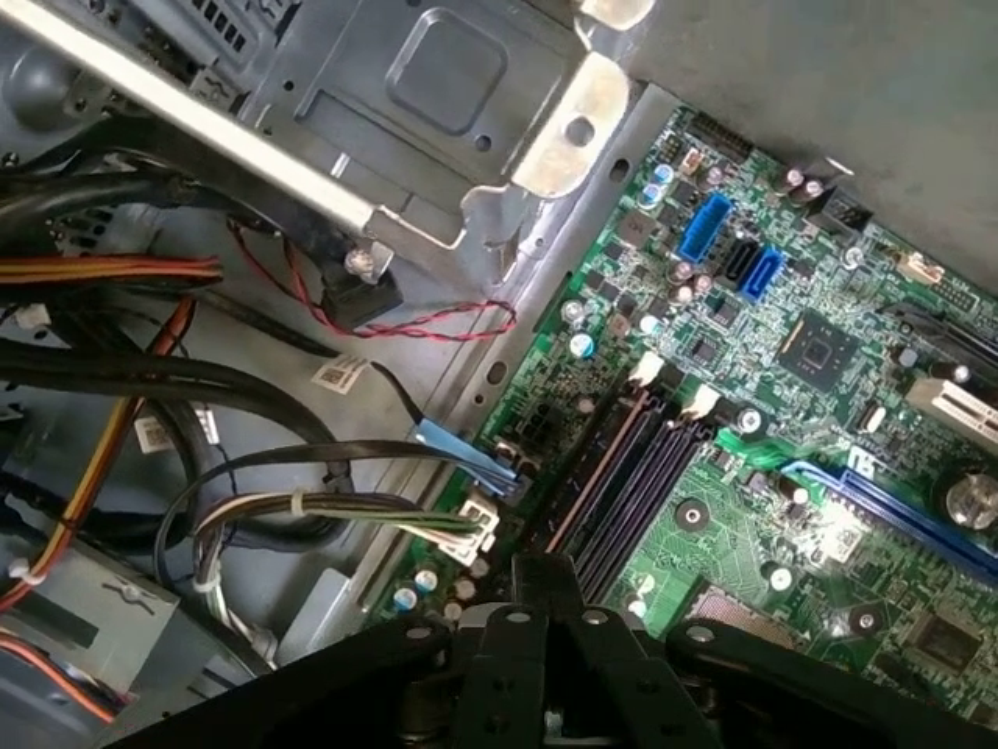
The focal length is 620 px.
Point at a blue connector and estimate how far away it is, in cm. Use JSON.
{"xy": [705, 227], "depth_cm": 20.6}
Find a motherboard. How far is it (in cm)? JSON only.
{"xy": [743, 420], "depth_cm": 21.2}
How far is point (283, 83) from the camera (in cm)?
21.9
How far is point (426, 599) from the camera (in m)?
0.215
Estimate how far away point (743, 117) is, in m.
0.198
